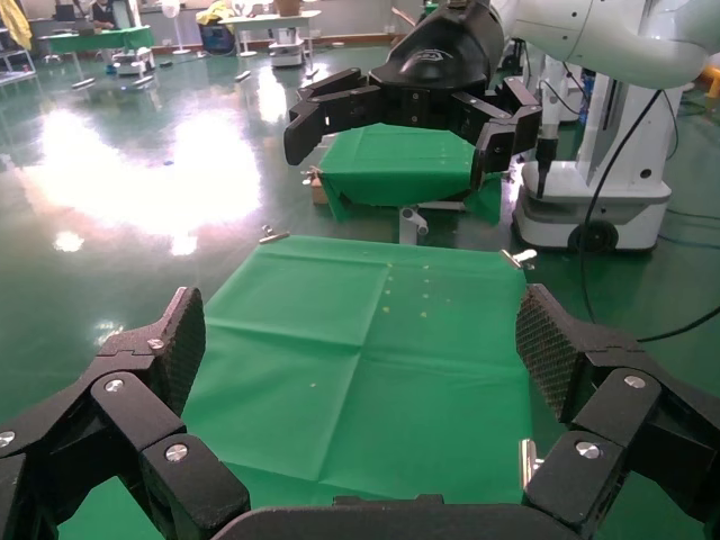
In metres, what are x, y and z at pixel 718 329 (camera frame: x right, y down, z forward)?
(1.314, 0.219, 1.872)

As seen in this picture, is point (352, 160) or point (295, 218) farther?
point (295, 218)

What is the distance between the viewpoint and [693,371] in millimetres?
1687

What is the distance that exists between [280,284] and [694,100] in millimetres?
4903

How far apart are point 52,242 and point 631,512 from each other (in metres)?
2.87

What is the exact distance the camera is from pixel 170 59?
672.4cm

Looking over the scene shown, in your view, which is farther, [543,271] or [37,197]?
[37,197]

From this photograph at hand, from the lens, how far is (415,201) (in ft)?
5.25

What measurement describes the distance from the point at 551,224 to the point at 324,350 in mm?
1761

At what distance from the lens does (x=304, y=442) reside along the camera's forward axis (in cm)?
67.7

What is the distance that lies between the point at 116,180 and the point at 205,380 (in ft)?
9.96

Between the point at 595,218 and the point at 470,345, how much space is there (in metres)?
1.67

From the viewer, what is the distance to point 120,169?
3.48 metres

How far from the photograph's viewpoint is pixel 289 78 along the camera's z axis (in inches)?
226.03

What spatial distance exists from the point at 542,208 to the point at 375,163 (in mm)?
1015

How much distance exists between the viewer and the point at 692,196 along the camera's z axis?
9.291 feet

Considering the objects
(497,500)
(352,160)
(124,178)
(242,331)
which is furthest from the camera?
(124,178)

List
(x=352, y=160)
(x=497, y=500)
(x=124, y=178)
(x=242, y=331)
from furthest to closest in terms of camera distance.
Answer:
(x=124, y=178), (x=352, y=160), (x=242, y=331), (x=497, y=500)

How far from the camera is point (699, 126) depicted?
388.9cm

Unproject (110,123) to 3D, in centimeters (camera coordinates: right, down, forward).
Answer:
(-229.5, -135.2, 435.8)

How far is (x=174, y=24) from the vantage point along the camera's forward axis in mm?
6231

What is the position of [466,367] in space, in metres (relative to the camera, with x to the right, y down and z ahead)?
(0.172, 0.160, 0.811)
